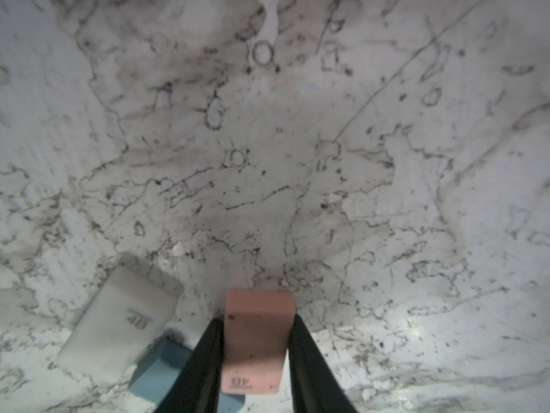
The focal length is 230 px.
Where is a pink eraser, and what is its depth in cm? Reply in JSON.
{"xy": [259, 320], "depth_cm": 8.2}
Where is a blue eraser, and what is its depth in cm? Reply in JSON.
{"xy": [158, 370], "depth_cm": 9.0}
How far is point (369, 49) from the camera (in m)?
0.062
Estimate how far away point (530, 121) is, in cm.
7.0
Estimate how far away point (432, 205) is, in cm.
8.0
